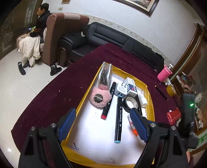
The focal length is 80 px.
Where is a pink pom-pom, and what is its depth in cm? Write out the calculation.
Pixel: (100, 98)
Endpoints: (89, 95), (110, 100)
Size in the image = sqrt((110 - 89)^2 + (100 - 95)^2) = 22 px
True size ≈ 5.3 cm
Distance = focal length * true size / size in the image = 80 * 5.3 / 22 = 19.3 cm
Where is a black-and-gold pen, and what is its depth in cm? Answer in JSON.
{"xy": [161, 93], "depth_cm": 42.8}
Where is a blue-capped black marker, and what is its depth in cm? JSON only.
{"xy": [119, 116], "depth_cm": 19.9}
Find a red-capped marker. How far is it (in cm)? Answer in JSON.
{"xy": [106, 110], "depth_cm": 19.9}
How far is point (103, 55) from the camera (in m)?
0.42
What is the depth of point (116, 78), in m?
0.32
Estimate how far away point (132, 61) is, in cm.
56.2
